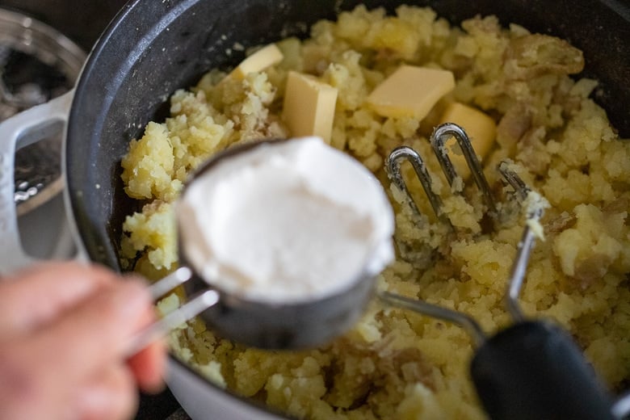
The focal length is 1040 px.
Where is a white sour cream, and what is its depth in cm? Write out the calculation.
Location: (286, 223)
Opposite edges: (179, 224), (392, 220)
Size in pixels = sqrt((392 - 179)**2 + (224 - 220)**2) = 213 px
True size ~ 6.7 cm
Distance = focal length * true size / size in pixels = 1040 * 6.7 / 213 = 32.7 cm
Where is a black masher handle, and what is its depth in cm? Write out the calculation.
Location: (538, 376)
Opposite edges: (475, 357), (612, 402)
Size in pixels = sqrt((612 - 475)**2 + (402 - 357)**2) = 144 px
True size ~ 4.5 cm
Distance = focal length * true size / size in pixels = 1040 * 4.5 / 144 = 32.5 cm
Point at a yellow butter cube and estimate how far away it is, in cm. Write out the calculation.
Location: (410, 92)
Opposite edges: (368, 105), (454, 77)
Size in pixels = sqrt((454 - 368)**2 + (105 - 77)**2) = 90 px
True size ~ 4.1 cm
Distance = focal length * true size / size in pixels = 1040 * 4.1 / 90 = 47.4 cm
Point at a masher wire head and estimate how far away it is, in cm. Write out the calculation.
Location: (437, 208)
Opposite edges: (437, 128), (482, 341)
Size in pixels = sqrt((482 - 437)**2 + (341 - 128)**2) = 218 px
True size ~ 9.3 cm
Distance = focal length * true size / size in pixels = 1040 * 9.3 / 218 = 44.4 cm
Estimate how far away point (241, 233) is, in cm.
32.2
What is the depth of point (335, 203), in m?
0.329
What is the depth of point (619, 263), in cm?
42.8
